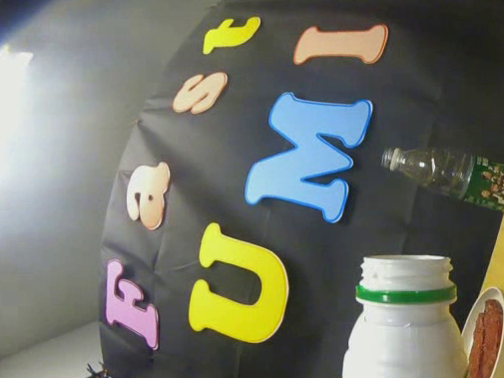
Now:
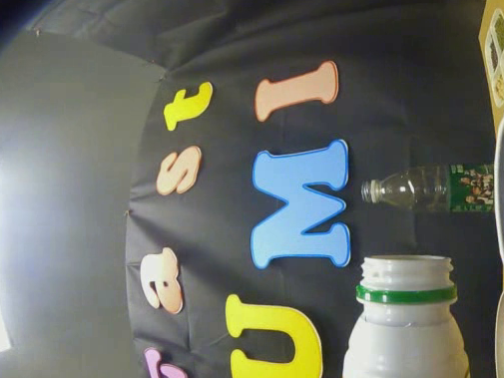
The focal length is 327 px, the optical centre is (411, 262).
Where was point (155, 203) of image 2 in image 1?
[165, 118]
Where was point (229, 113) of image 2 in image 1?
[267, 49]
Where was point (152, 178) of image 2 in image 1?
[171, 93]
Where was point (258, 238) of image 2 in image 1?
[257, 174]
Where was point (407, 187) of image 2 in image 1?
[428, 164]
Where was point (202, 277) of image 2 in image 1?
[188, 199]
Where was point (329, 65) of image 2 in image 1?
[382, 29]
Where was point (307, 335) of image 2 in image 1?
[277, 281]
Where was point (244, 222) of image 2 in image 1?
[247, 155]
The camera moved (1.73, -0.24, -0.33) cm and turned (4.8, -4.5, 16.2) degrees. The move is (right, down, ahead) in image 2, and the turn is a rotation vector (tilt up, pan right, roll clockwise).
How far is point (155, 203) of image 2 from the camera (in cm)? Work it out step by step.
Same point in image 1: (165, 118)
Lens distortion: too large to triangulate
Depth by eye ≈ 88.1 cm
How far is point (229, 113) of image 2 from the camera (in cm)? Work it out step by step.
Same point in image 1: (267, 49)
Lens distortion: too large to triangulate
Depth by eye ≈ 83.0 cm
